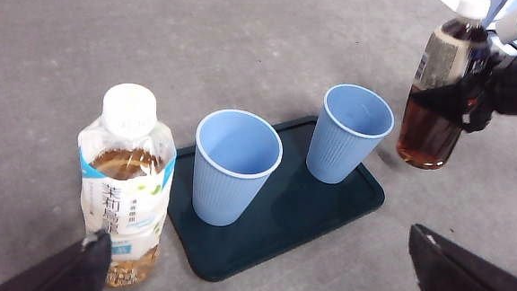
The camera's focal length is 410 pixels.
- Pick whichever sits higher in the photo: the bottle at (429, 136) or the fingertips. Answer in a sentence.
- In the photo, the bottle at (429, 136) appears higher than the fingertips.
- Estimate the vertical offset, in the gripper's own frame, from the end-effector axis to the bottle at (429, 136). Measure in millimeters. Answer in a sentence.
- The gripper's vertical error to the bottle at (429, 136), expressed in its own frame, is 104 mm down.
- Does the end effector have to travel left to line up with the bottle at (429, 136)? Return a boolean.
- False
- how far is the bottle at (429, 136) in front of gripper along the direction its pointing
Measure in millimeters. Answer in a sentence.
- The gripper's remaining advance to be level with the bottle at (429, 136) is 378 mm.
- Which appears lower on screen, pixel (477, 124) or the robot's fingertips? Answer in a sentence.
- In the shot, the robot's fingertips appear lower than pixel (477, 124).
